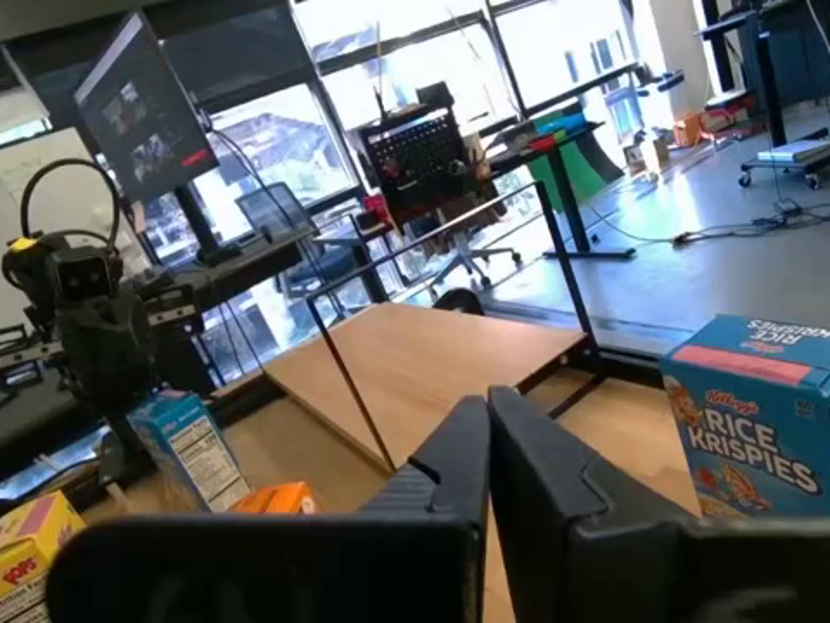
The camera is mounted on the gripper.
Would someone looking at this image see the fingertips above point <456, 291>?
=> No.
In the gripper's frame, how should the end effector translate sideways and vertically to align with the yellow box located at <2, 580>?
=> Go 258 mm to the left and 201 mm down.
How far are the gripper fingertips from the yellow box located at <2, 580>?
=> I estimate 359 mm.
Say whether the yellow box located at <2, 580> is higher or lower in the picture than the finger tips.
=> The yellow box located at <2, 580> is lower in the picture.
